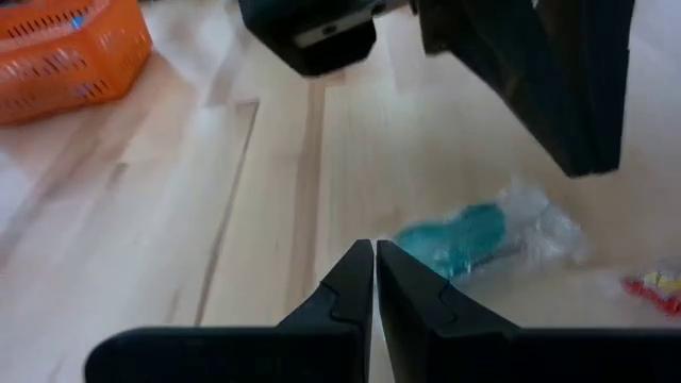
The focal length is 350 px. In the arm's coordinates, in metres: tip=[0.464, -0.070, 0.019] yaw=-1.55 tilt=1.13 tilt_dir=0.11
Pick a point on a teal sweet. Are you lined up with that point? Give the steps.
Teal sweet: pixel (452, 245)
Where the gripper would land if lowered vertically: (382, 287)
Error right in the image ≈ 0.027 m
Error up in the image ≈ 0.010 m
Image right, in the arm's axes = (cos(yaw), sin(yaw)) = (cos(-1.55), sin(-1.55)) = (0.021, -1.000)
Image up, in the arm's axes = (-sin(yaw), cos(yaw)) = (1.000, 0.021)
Move = error right × image right + error up × image up = 0.027 × (0.021, -1.000) + 0.010 × (1.000, 0.021) = (0.011, -0.027) m
New position = tip + move = (0.464, -0.070) + (0.011, -0.027) = (0.475, -0.097) m
Distance to move = √(0.011² + (-0.027)²) = 0.029 m
Lined up (within 0.02 m)? 0.029 ≥ 0.02, so no
